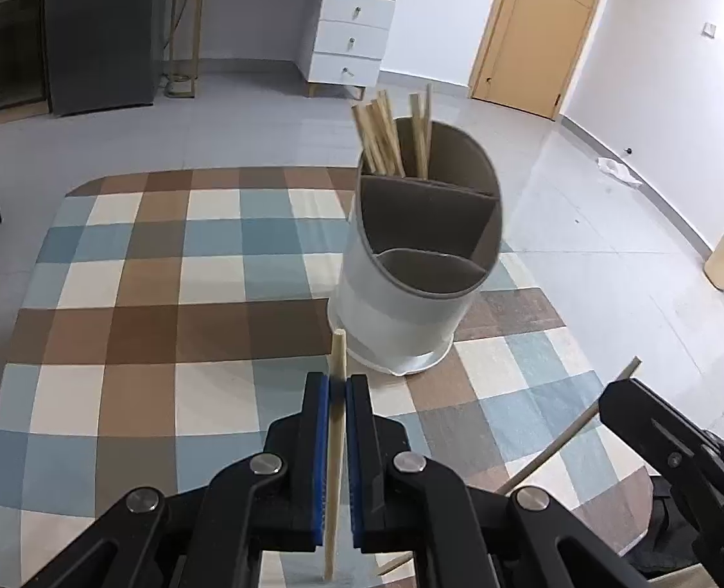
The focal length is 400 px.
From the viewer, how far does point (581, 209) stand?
5.056 feet

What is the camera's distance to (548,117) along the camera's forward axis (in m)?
2.656

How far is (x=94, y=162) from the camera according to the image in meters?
1.020

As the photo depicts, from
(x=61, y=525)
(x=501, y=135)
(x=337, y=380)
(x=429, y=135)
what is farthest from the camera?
(x=501, y=135)

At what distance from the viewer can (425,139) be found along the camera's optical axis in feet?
0.920

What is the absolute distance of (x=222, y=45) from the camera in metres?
1.696

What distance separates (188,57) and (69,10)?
2.557ft

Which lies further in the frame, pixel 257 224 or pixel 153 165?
pixel 153 165

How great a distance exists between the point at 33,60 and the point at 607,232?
101.91 inches

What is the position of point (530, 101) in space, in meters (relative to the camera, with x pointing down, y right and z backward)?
(-1.414, 1.273, -2.501)

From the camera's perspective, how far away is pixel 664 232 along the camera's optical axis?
1736 mm

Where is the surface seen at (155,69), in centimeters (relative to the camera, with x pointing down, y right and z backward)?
(-97.0, -86.9, -133.3)

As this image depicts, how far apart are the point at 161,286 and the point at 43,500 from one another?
0.220 m

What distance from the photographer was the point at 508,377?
35.5cm

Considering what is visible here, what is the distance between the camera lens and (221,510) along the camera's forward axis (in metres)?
0.061

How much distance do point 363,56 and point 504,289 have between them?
5.109ft

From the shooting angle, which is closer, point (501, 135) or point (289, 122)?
point (289, 122)

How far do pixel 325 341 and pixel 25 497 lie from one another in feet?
0.922

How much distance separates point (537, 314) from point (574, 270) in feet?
2.953

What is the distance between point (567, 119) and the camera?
2.603 metres

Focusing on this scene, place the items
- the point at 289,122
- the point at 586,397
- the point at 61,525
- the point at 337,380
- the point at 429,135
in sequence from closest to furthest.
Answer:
1. the point at 337,380
2. the point at 61,525
3. the point at 429,135
4. the point at 586,397
5. the point at 289,122

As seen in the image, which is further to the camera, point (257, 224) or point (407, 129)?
point (257, 224)

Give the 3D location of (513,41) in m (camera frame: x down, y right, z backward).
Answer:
(-1.657, 1.038, -2.098)
